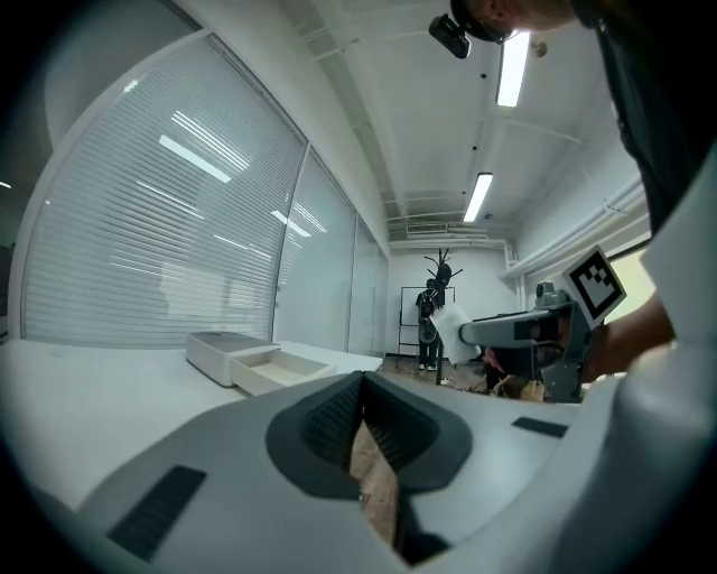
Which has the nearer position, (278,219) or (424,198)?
(278,219)

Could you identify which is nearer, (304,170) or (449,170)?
(304,170)

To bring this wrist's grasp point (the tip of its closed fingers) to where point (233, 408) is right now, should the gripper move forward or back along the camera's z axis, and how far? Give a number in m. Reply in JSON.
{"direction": "back", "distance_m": 0.056}

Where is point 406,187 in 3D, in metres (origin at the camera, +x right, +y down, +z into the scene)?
(0.904, -1.878, 2.861)

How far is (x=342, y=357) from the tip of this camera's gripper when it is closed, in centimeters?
68.7

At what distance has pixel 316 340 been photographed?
4.183 feet

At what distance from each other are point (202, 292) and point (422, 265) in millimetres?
3895

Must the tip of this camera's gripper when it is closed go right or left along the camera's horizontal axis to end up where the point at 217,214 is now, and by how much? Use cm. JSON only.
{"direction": "left", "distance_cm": 62.3}

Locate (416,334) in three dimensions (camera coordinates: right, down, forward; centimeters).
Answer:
(125.1, 102.5, 346.8)

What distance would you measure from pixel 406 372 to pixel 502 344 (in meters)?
3.01

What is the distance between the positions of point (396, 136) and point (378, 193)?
3.994 feet

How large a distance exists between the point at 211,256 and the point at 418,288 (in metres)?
3.63

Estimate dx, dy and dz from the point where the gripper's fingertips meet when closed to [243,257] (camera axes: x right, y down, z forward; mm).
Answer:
(-564, -199, 615)

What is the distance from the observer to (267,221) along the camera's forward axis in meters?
0.85

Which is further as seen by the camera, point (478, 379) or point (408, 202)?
point (408, 202)

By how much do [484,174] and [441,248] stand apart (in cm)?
207.6

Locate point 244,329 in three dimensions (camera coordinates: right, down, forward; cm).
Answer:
(-55.4, 20.5, 72.6)

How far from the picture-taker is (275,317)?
2.912 ft

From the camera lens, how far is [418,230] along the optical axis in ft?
11.41

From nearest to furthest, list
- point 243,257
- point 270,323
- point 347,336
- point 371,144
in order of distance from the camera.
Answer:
point 243,257 → point 270,323 → point 347,336 → point 371,144

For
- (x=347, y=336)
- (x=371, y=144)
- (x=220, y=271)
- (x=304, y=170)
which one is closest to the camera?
(x=220, y=271)

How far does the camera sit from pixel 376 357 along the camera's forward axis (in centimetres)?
297.1

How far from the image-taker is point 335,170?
1.51 m

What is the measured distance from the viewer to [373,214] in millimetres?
2760

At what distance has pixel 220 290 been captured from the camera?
616mm

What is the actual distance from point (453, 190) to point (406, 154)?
1177 millimetres

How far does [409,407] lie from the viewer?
0.209 feet
